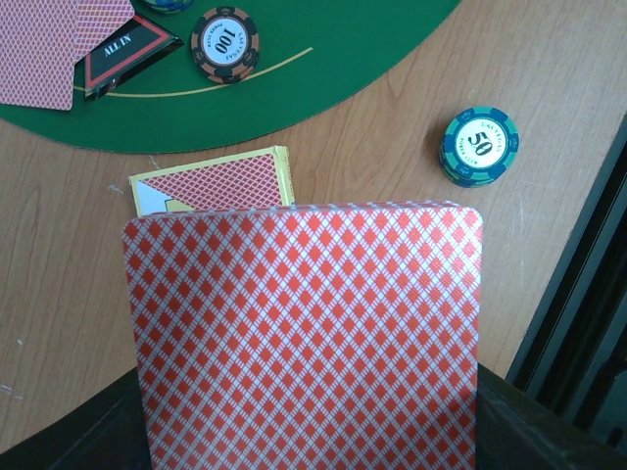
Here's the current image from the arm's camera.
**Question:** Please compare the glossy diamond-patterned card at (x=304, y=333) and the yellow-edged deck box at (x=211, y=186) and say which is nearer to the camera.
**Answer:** glossy diamond-patterned card

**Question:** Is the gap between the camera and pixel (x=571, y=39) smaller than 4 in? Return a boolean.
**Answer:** false

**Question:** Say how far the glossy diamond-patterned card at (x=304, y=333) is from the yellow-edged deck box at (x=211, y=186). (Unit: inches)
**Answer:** 6.6

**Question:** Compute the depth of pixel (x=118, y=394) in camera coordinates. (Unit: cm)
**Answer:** 6.6

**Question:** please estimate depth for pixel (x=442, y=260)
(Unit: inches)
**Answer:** 2.7

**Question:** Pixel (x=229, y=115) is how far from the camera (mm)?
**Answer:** 234

